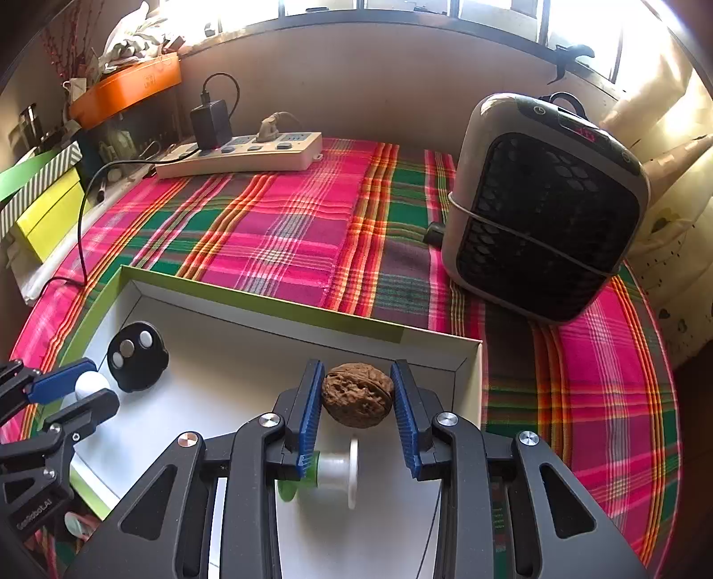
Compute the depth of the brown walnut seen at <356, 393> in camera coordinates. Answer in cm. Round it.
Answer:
10 cm
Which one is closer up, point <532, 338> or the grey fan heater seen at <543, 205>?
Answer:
The grey fan heater seen at <543, 205>
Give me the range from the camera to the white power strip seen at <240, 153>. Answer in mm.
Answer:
280 mm
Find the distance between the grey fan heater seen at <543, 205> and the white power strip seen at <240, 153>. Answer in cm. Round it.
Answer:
32 cm
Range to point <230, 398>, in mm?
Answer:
131 mm
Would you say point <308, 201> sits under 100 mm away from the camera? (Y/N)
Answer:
N
